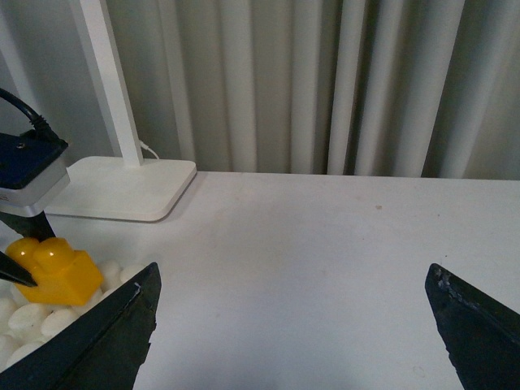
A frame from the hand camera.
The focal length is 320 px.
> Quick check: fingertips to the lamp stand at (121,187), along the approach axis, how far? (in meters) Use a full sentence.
The along-axis distance from the fingertips to the lamp stand at (121,187) works out to 0.335 meters.
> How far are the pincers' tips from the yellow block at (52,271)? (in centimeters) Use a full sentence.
The yellow block at (52,271) sits 22.3 centimeters from the gripper's fingertips.
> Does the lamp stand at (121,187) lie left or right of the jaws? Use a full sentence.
In the photo, the lamp stand at (121,187) is found to the left of the gripper.
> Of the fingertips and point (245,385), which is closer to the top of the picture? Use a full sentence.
The fingertips are nearer the top of the picture than point (245,385).
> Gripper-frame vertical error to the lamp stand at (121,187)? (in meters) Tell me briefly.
Move the gripper 0.149 meters down.
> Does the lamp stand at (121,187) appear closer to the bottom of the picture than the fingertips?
No.
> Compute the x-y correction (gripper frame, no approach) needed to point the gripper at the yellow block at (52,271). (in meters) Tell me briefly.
You'd move 0.167 meters to the left and 0.101 meters down.
